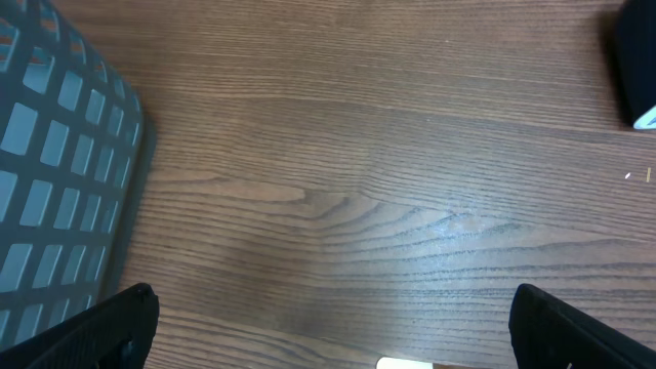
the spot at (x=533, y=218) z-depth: 0.28 m
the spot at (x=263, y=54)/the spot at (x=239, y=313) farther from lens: The spot at (x=263, y=54)
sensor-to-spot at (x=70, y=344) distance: 0.06 m
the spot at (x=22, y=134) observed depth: 0.18 m
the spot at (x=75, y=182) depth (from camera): 0.22 m
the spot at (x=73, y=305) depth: 0.23 m
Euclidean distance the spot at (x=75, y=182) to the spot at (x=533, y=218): 0.35 m
